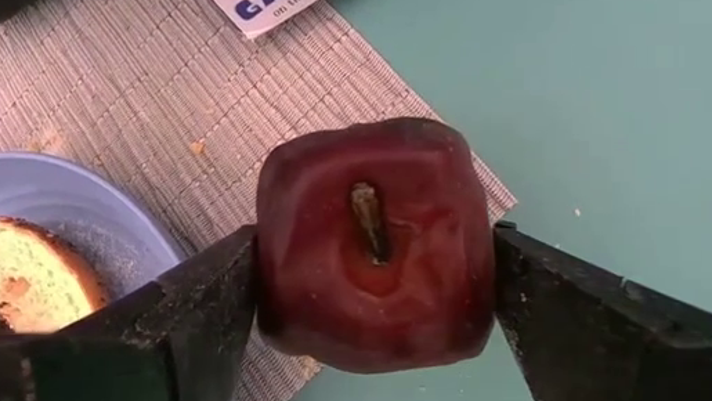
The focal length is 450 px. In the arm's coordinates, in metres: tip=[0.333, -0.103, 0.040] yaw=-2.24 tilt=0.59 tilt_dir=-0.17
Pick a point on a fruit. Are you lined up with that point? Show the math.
Fruit: at (375, 246)
Going straight down, the gripper lands at: (369, 240)
Offset right in the image ≈ 0.006 m
Offset up in the image ≈ -0.001 m
Image right, in the arm's axes = (cos(yaw), sin(yaw)) = (cos(-2.24), sin(-2.24)) = (-0.620, -0.784)
Image up, in the arm's axes = (-sin(yaw), cos(yaw)) = (0.784, -0.620)
Move = offset right · image right + offset up · image up = 0.006 · (-0.620, -0.784) + (-0.001) · (0.784, -0.620) = (-0.005, -0.004) m
New position = tip + move = (0.333, -0.103) + (-0.005, -0.004) = (0.328, -0.107) m
Distance to move = √((-0.005)² + (-0.004)²) = 0.006 m
Lined up (within 0.02 m)? 0.006 < 0.02, so yes
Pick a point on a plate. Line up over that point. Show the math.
Plate: at (31, 187)
Going straight down, the gripper lands at: (369, 240)
Offset right in the image ≈ -0.147 m
Offset up in the image ≈ 0.019 m
Image right, in the arm's axes = (cos(yaw), sin(yaw)) = (cos(-2.24), sin(-2.24)) = (-0.620, -0.784)
Image up, in the arm's axes = (-sin(yaw), cos(yaw)) = (0.784, -0.620)
Move = offset right · image right + offset up · image up = -0.147 · (-0.620, -0.784) + 0.019 · (0.784, -0.620) = (0.106, 0.103) m
New position = tip + move = (0.333, -0.103) + (0.106, 0.103) = (0.439, 0.000) m
Distance to move = √(0.106² + 0.103²) = 0.148 m
Already lined up (within 0.02 m)? 0.148 ≥ 0.02, so no
